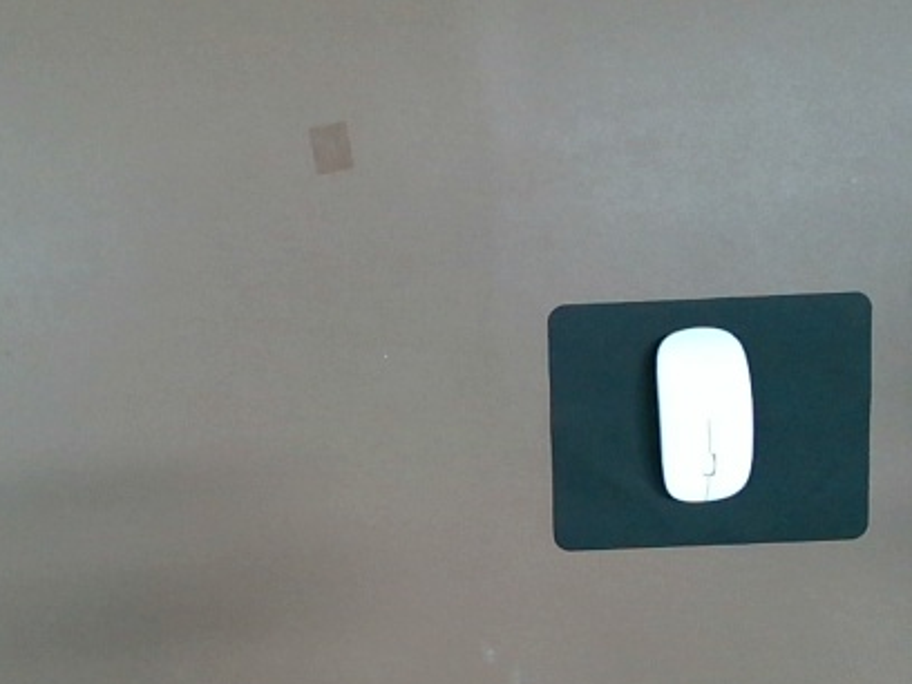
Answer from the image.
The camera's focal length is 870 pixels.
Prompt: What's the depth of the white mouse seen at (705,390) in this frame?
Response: The camera is 0.544 m from the white mouse seen at (705,390).

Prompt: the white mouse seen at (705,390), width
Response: The white mouse seen at (705,390): about 0.058 m.

